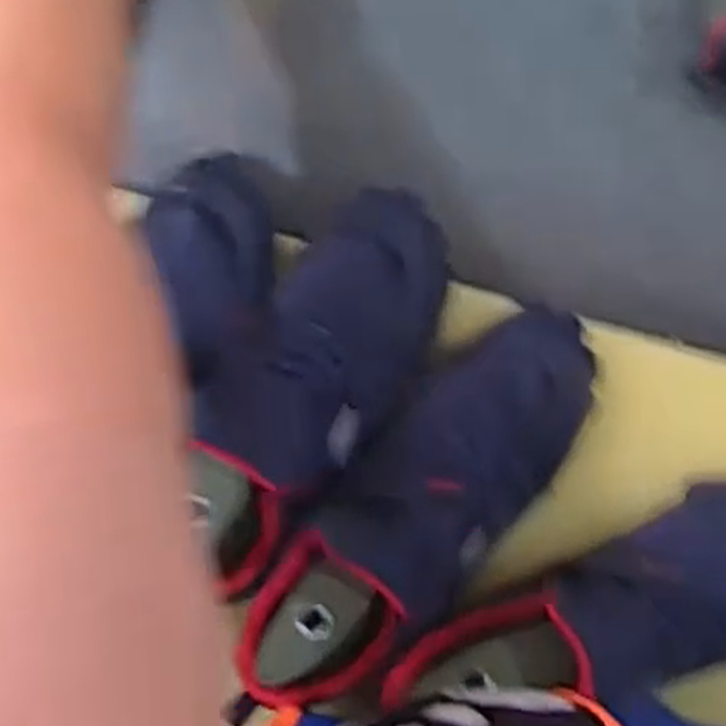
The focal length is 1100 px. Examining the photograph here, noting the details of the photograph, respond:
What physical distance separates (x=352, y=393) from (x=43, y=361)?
0.259 metres

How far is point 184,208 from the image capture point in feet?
1.800

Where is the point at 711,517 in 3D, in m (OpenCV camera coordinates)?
(0.166, 0.074, 0.513)

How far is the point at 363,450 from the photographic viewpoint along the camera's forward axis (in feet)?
1.741

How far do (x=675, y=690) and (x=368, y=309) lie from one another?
0.780 feet

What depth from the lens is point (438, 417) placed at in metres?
0.506

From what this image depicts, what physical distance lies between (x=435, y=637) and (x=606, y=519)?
0.114m

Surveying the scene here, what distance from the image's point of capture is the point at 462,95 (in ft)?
2.084

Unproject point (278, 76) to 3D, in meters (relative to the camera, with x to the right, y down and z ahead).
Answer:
(-0.047, -0.162, 0.635)

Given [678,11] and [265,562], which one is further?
[678,11]

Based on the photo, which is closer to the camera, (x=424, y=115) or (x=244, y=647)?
(x=244, y=647)

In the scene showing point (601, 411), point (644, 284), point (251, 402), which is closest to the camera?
point (251, 402)

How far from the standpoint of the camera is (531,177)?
2.039ft

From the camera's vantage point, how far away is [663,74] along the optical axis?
2.024ft

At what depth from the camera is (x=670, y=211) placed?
0.607 m

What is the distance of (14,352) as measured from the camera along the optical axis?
10.98 inches

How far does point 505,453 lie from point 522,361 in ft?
0.150

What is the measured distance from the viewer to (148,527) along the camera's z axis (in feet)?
0.861

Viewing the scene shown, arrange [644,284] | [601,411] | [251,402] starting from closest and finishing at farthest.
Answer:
[251,402], [601,411], [644,284]

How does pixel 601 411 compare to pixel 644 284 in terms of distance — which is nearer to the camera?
pixel 601 411

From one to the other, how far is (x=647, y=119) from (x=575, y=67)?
0.170 ft

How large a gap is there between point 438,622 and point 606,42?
34.5cm

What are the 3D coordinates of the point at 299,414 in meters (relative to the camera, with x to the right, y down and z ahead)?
(-0.029, 0.024, 0.509)
